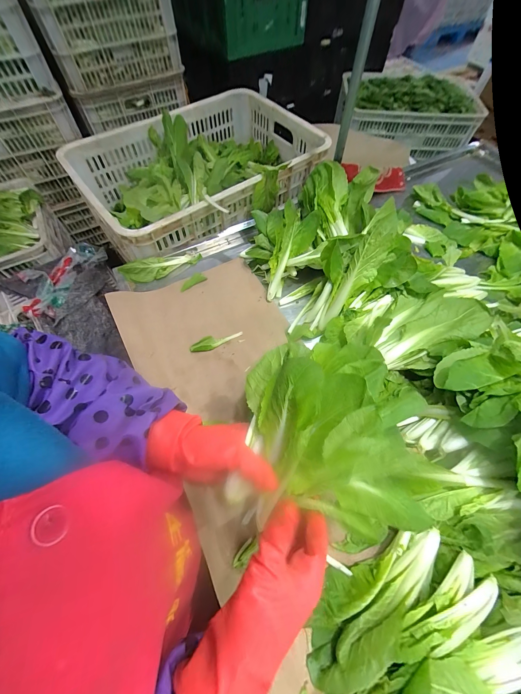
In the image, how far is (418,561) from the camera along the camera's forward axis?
32.3 centimetres

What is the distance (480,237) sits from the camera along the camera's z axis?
1.952 feet

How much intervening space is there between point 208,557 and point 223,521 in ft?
0.142

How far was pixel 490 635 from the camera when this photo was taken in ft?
0.939

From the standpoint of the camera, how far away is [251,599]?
207 millimetres

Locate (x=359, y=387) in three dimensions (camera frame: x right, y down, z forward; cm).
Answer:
(9.2, 3.8, 25.1)

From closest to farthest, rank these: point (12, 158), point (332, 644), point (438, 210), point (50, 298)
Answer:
1. point (332, 644)
2. point (438, 210)
3. point (50, 298)
4. point (12, 158)

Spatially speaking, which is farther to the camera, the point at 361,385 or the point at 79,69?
the point at 79,69

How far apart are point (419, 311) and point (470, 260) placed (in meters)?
0.278

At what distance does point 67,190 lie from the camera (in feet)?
3.384

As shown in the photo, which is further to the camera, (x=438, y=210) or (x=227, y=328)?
(x=438, y=210)

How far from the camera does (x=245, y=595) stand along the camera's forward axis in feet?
0.681

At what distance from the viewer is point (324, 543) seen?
0.247 metres

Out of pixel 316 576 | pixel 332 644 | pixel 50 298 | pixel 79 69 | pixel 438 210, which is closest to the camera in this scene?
pixel 316 576

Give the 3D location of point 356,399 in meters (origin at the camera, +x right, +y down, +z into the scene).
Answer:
(0.088, 0.049, 0.248)

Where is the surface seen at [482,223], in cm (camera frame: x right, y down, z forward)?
(49.2, -27.3, 59.8)

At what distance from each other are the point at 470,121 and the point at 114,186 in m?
1.406

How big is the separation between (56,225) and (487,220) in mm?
1285

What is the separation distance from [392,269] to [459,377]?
21.4 cm

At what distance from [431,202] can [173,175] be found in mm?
678

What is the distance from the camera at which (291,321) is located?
0.524 m

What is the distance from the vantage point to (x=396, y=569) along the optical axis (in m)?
0.320

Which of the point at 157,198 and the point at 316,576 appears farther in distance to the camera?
the point at 157,198
